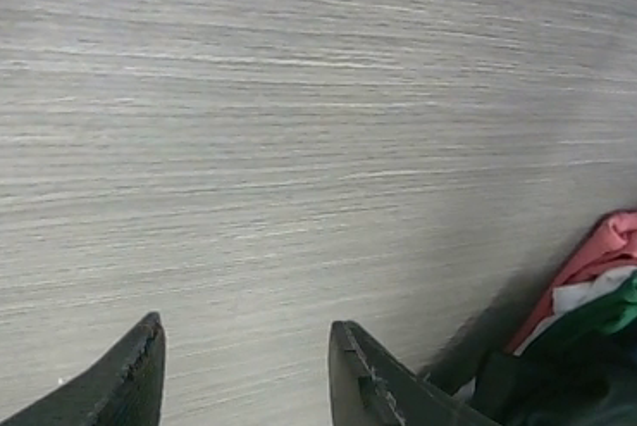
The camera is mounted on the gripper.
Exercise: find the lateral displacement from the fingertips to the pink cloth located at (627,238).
right by 24.7 centimetres

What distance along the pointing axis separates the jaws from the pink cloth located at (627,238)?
about 20.7 centimetres

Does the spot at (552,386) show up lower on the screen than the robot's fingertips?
yes

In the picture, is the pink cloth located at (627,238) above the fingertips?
yes

